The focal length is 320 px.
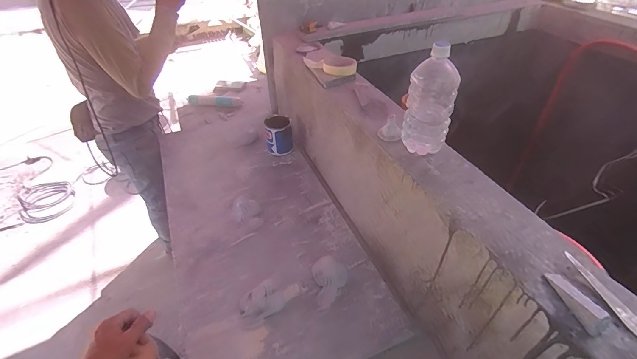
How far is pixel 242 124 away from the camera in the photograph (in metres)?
1.388

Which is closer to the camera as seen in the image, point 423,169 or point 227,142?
point 423,169

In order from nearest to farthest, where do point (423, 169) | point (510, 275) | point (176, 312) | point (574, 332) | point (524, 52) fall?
point (574, 332) → point (510, 275) → point (423, 169) → point (176, 312) → point (524, 52)

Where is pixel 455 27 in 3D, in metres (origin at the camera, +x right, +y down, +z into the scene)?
(0.598, -0.660, 1.410)

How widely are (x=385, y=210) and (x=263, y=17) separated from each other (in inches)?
37.84

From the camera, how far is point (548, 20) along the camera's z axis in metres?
1.558

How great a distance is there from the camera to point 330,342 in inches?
28.34

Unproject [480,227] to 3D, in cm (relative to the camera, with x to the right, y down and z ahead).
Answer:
(26.8, 7.9, 53.4)

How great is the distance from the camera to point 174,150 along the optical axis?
1263mm

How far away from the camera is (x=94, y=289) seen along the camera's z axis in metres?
1.692

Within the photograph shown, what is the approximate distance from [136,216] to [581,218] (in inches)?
99.62

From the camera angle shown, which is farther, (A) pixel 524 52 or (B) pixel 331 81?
(A) pixel 524 52

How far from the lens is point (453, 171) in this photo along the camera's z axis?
64.3cm

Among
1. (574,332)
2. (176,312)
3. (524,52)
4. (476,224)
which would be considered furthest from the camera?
(524,52)

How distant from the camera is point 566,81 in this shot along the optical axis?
61.20 inches

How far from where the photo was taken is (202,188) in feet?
3.637

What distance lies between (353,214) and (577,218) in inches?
49.50

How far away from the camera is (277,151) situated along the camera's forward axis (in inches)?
47.81

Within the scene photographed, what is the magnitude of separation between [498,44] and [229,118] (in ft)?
4.427

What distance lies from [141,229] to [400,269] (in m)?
1.958

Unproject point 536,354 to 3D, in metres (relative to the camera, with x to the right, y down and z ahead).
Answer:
(0.312, 0.250, 0.460)

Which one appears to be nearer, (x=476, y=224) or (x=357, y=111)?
(x=476, y=224)

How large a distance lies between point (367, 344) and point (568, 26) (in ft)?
5.583
